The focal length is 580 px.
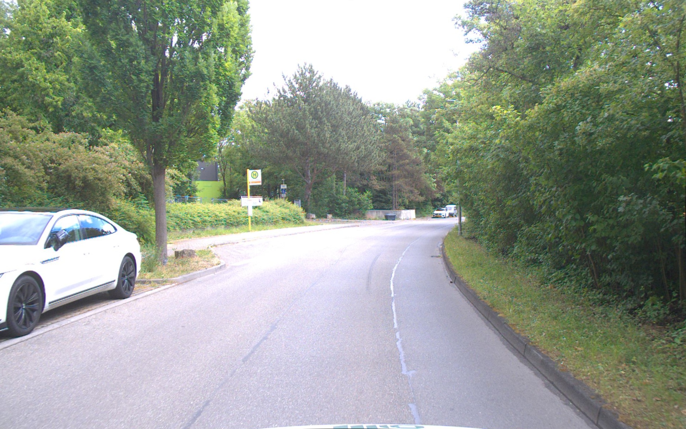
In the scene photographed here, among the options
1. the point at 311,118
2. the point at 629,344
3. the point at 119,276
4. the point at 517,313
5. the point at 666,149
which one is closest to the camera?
the point at 629,344

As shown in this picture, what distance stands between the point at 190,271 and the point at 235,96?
13.7ft

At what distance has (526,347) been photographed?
6378 mm

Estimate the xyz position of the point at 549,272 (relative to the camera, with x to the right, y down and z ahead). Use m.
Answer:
(3.86, 1.12, 11.09)

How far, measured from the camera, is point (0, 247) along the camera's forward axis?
684 cm

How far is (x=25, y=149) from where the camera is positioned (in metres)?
13.8

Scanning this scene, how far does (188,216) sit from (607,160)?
2387 centimetres

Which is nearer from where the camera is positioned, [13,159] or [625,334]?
[625,334]

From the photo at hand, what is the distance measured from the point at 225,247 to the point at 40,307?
50.1ft

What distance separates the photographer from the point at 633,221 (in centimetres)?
723

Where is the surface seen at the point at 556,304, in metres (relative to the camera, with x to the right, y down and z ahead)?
(3.03, 1.29, 8.39)

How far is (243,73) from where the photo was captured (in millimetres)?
14553

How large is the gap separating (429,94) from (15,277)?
24556 millimetres

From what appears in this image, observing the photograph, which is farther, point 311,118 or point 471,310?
point 311,118

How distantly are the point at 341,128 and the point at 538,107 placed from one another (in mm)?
44259

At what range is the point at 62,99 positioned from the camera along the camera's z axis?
20422 mm

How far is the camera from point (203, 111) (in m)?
12.8

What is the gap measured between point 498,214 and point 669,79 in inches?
418

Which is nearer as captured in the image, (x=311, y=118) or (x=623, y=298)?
(x=623, y=298)

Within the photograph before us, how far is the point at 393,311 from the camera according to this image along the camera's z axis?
897 cm

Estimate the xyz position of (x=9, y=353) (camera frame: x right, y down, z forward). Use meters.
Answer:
(-3.54, 1.41, 6.02)

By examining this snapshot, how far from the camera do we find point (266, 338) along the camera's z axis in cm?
696

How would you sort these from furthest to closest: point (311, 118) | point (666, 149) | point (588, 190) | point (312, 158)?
1. point (312, 158)
2. point (311, 118)
3. point (588, 190)
4. point (666, 149)
